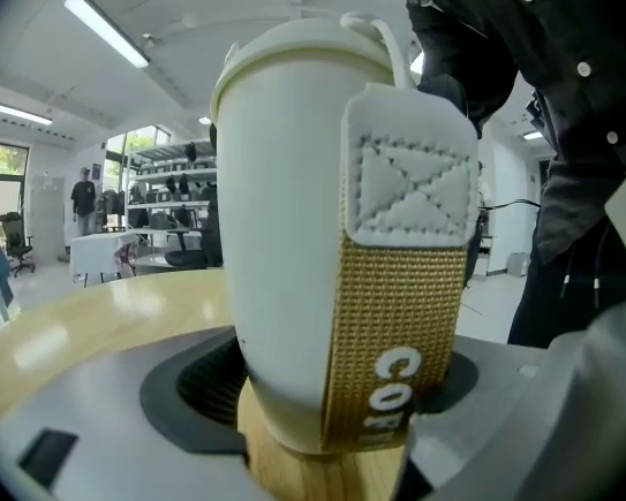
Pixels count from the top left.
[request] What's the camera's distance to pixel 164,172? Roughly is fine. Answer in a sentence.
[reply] Pixel 164,172 appears at a camera distance of 2.0 meters.
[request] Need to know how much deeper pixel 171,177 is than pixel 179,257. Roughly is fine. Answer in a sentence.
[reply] How much farther pixel 171,177 is than pixel 179,257 from the camera: 0.4 meters.
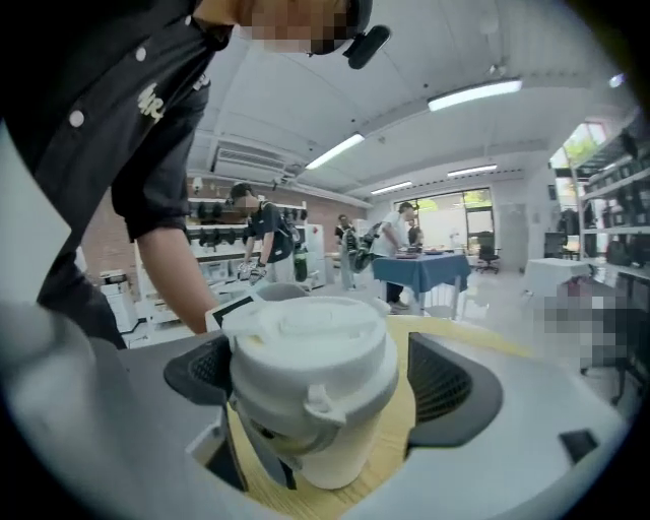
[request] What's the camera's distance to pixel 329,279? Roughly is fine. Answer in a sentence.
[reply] Pixel 329,279 appears at a camera distance of 3.9 meters.
